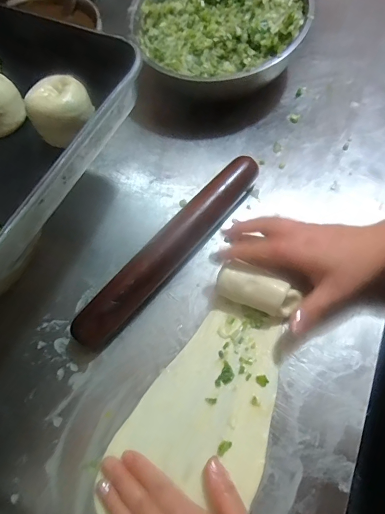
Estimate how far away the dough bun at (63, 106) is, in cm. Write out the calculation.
Opposite edges: (36, 130), (82, 83)
True size ≈ 6.2 cm
Size in the image = sqrt((82 - 36)^2 + (130 - 83)^2) = 66 px
Focal length ≈ 380 px
Depth = focal length * true size / size in the image = 380 * 6.2 / 66 = 35.7 cm
